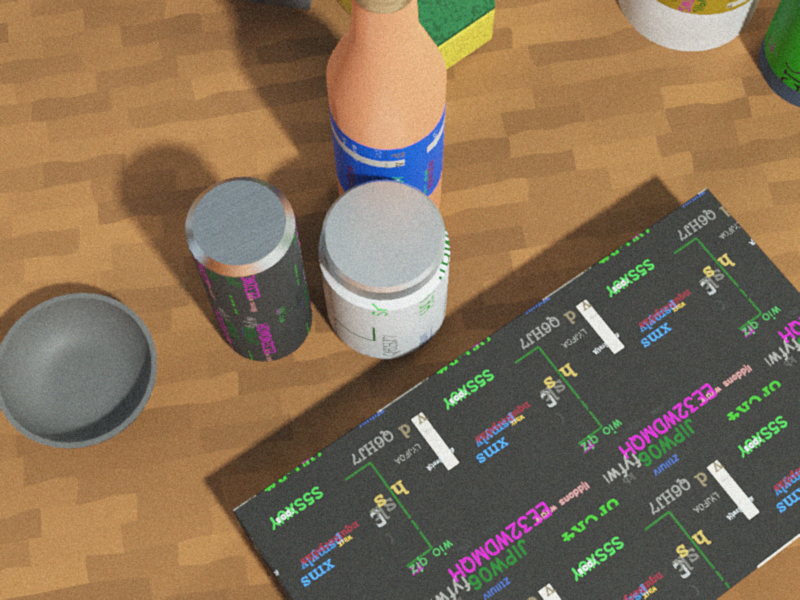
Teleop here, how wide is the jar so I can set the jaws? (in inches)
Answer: 2.6
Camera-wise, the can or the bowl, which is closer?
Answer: can
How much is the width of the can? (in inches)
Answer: 2.1
